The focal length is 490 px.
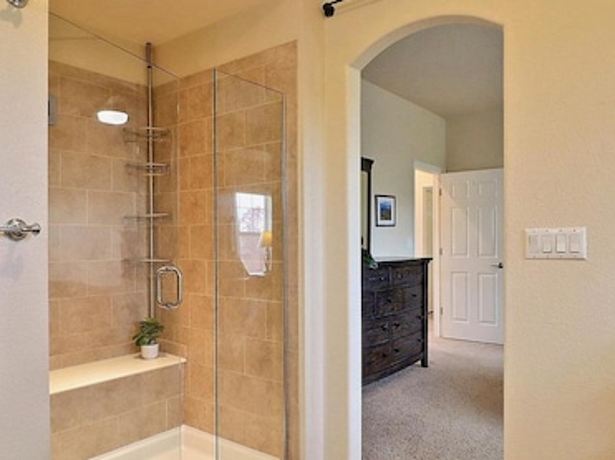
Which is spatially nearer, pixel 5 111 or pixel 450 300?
pixel 5 111

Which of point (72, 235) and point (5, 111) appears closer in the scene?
point (5, 111)

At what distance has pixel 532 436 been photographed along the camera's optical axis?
73.6 inches

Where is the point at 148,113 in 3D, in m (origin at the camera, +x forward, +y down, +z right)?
(3.12, -0.72, -1.00)

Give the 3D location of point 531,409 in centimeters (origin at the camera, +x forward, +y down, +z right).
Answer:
(188, 72, 89)

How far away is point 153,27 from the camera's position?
2.95 meters

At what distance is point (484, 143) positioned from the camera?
6198mm

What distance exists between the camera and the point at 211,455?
269 centimetres

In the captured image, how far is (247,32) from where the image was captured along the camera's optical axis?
274 cm

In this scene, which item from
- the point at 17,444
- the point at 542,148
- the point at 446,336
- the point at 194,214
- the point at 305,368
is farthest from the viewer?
the point at 446,336

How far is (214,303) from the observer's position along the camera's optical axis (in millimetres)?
2642

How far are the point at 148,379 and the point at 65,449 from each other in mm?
554

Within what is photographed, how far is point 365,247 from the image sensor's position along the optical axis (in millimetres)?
4531

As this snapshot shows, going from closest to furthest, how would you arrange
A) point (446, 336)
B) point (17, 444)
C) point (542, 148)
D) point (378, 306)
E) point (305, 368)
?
point (17, 444) < point (542, 148) < point (305, 368) < point (378, 306) < point (446, 336)

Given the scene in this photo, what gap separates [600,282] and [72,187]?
2670 mm

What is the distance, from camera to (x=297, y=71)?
252 cm

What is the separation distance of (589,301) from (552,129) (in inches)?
26.1

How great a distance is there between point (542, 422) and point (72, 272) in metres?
2.51

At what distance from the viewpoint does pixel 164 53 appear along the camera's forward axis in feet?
10.4

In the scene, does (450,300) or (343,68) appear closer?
(343,68)

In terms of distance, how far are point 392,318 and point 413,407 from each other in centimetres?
91

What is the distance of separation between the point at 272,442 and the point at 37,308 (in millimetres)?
1531

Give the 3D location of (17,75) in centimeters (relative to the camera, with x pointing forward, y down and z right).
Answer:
(145, -44, -84)
